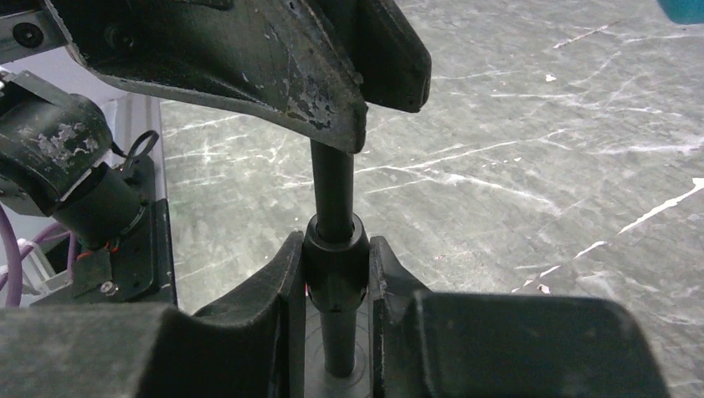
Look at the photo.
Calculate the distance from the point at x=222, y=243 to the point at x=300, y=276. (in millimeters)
245mm
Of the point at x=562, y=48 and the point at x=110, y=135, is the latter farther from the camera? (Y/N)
N
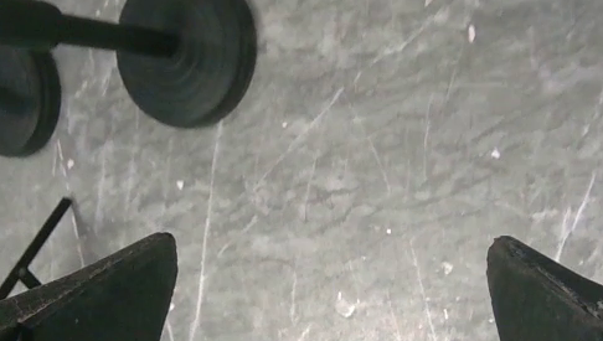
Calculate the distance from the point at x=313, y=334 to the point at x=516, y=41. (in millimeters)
223mm
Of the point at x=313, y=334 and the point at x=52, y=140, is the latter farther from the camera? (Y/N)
Y
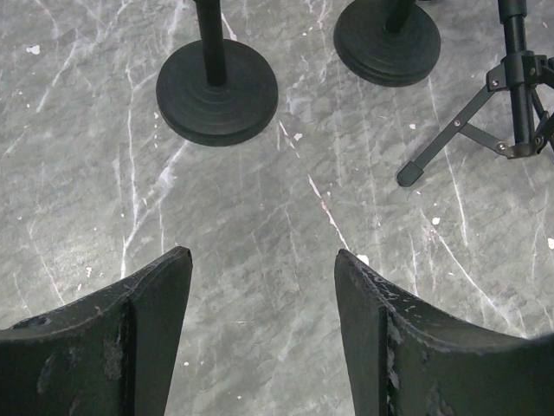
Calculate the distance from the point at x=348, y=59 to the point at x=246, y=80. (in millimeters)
108mm
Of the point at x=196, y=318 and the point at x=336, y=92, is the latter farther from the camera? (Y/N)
Y
